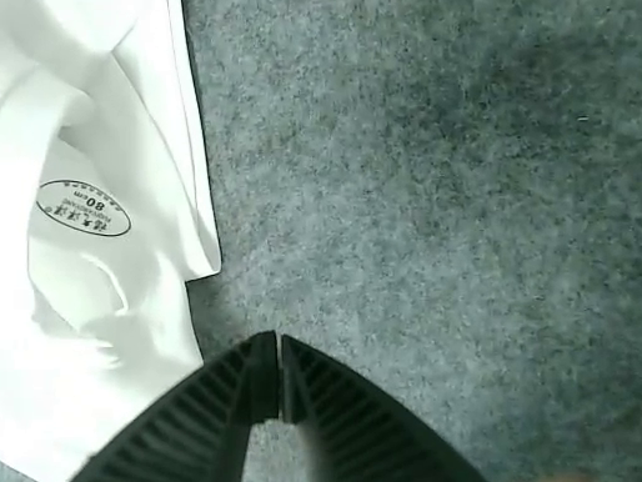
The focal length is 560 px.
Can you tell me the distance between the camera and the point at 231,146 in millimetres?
219

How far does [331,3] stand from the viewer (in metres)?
0.208

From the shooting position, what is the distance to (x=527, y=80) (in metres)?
0.202

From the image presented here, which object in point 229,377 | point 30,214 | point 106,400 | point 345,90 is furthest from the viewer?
point 345,90

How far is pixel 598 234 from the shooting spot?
204 mm

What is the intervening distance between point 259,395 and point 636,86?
16.8cm

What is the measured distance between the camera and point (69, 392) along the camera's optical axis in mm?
187

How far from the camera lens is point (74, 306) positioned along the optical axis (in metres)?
0.178

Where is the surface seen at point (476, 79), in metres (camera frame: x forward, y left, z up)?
(0.204, -0.056, 0.058)

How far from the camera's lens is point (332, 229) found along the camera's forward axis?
21.7cm

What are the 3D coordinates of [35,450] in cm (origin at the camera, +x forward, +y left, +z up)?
(20.3, 10.4, -7.6)

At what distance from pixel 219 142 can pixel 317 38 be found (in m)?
0.054

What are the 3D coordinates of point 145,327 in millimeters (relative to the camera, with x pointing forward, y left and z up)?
(199, 62, -31)

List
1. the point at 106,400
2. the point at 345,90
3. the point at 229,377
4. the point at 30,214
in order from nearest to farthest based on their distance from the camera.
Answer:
the point at 229,377 → the point at 30,214 → the point at 106,400 → the point at 345,90

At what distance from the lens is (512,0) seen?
0.654 ft

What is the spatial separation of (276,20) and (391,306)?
0.116 meters

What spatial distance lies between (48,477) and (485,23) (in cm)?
23.5

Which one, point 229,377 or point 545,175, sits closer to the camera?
point 229,377

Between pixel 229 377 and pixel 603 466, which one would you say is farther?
pixel 603 466

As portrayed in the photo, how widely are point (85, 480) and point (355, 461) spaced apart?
0.041 m

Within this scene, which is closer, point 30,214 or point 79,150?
point 30,214

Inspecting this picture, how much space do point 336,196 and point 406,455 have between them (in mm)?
136

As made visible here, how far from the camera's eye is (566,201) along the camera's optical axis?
0.672ft
